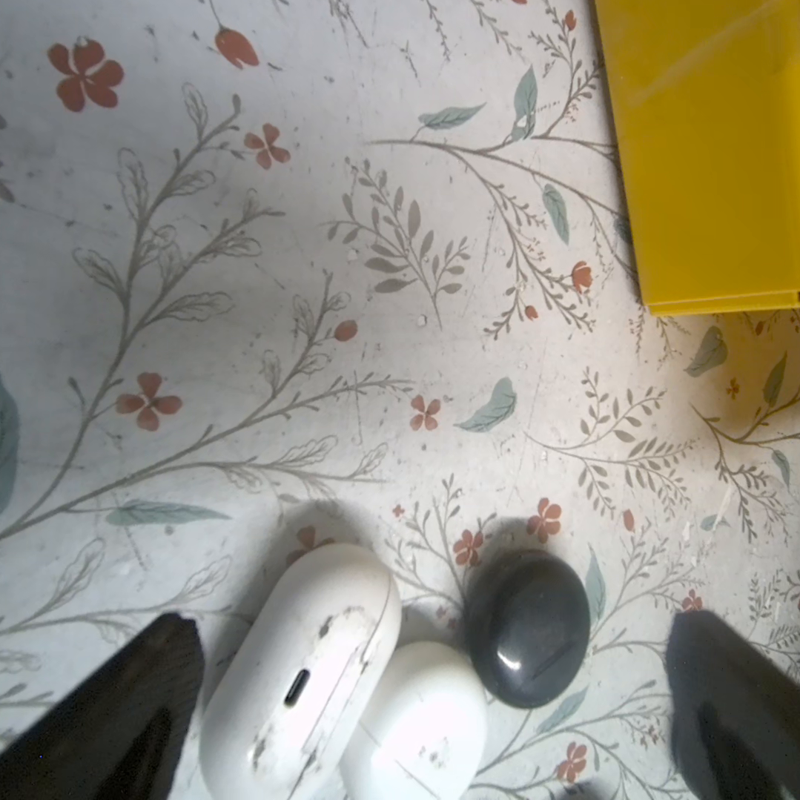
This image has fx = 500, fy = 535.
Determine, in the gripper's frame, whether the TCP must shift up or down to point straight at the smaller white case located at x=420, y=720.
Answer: The gripper should go down.
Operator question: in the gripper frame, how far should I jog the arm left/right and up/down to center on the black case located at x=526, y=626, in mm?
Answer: The in-plane displacement from the gripper axis to the black case located at x=526, y=626 amounts to 33 mm to the right and 64 mm down.
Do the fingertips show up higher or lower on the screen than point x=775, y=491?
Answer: The fingertips are lower in the image.
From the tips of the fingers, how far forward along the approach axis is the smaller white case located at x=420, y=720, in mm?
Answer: Close to 25 mm.
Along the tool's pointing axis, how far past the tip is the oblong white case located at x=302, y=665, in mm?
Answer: Roughly 20 mm ahead of the tips.
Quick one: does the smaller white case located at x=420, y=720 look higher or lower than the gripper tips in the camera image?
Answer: In the camera image, the smaller white case located at x=420, y=720 appears lower than the gripper tips.
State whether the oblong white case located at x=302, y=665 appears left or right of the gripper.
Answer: Left.
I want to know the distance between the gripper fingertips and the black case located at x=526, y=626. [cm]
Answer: 8.7 cm, roughly.
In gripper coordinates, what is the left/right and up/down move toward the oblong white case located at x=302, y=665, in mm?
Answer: The gripper should go 33 mm to the left and 38 mm down.
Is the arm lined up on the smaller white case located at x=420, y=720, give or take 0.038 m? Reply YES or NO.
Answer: NO
